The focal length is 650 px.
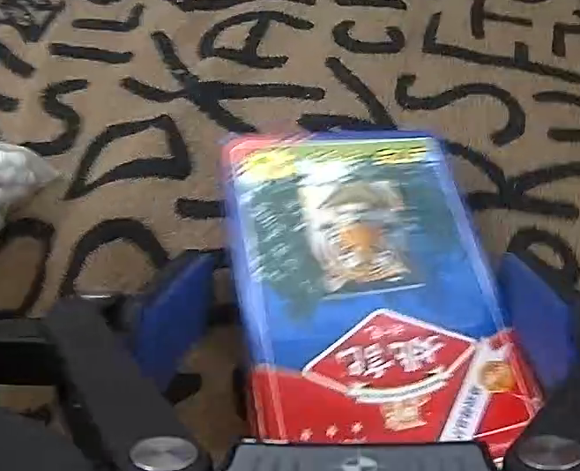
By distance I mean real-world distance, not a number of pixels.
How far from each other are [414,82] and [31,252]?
133 mm

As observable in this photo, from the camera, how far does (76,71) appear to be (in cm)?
21.4

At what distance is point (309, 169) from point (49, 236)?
3.10 inches

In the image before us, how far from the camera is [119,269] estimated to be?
17.1 centimetres

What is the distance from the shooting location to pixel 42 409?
0.437ft

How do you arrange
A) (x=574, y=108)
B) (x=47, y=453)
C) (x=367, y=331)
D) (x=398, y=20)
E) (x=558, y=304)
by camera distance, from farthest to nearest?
1. (x=398, y=20)
2. (x=574, y=108)
3. (x=367, y=331)
4. (x=558, y=304)
5. (x=47, y=453)

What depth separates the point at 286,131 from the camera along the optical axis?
0.655ft

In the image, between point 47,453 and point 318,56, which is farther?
point 318,56

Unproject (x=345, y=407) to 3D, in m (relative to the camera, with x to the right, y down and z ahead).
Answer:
(0.010, 0.032, 0.120)

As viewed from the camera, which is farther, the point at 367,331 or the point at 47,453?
the point at 367,331

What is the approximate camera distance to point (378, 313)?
0.130 meters

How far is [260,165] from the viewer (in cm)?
15.2

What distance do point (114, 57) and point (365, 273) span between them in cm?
13.3

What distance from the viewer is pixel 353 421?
11.9cm

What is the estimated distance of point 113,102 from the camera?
20.6 cm

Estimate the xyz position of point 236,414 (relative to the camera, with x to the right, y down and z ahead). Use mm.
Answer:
(-12, 40, 144)

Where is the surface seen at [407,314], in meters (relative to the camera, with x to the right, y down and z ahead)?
(0.023, 0.016, 0.130)

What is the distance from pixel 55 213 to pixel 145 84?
0.185 ft

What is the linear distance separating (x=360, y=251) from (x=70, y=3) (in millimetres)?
167

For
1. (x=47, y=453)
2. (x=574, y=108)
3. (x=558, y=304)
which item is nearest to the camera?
(x=47, y=453)

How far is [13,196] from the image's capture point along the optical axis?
0.171 metres

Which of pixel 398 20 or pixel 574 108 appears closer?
pixel 574 108

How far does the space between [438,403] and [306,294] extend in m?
0.034
